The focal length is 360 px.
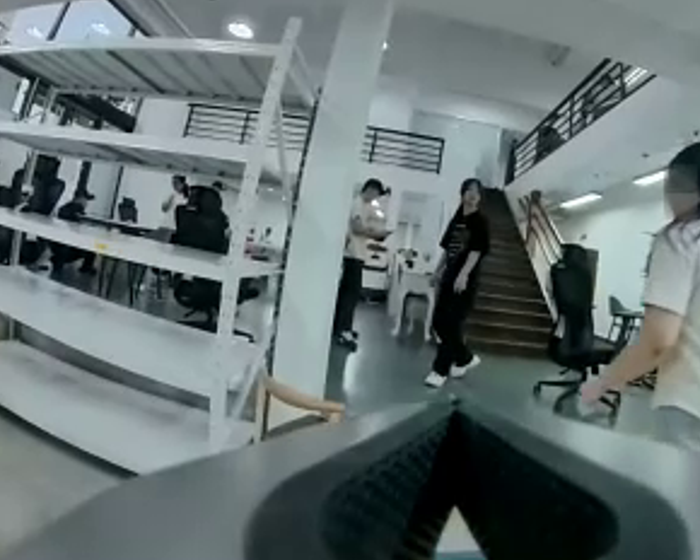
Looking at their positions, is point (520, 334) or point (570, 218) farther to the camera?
point (570, 218)

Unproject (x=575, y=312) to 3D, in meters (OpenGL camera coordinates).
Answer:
(1.435, -0.252, -2.059)

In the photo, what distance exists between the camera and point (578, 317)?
2042 millimetres

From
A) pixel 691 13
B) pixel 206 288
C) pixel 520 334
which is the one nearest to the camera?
pixel 691 13

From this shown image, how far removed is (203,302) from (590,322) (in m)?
2.623

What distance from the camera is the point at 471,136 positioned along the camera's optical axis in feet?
17.518

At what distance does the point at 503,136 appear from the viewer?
5164mm

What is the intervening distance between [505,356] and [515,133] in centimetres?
370.1

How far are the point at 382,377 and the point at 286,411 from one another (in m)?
1.072

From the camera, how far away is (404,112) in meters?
5.962

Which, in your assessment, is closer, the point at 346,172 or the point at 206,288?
the point at 346,172

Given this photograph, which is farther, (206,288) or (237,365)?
(206,288)

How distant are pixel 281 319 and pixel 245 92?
3.663 feet

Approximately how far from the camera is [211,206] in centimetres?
241.4

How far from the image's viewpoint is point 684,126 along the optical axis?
88.73 inches

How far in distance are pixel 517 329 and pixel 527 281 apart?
0.659 meters

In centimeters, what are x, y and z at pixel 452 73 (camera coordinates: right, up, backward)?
(158.4, 344.8, -526.6)

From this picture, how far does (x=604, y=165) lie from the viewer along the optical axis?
3592 millimetres

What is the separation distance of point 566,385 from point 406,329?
7.694 feet

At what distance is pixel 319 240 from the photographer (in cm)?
170.0

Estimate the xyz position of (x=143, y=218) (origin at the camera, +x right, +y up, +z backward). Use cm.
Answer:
(-342.6, 91.5, -586.7)

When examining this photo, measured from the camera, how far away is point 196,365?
1.476 m

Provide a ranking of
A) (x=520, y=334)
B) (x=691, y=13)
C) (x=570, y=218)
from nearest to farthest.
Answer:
(x=691, y=13) → (x=520, y=334) → (x=570, y=218)
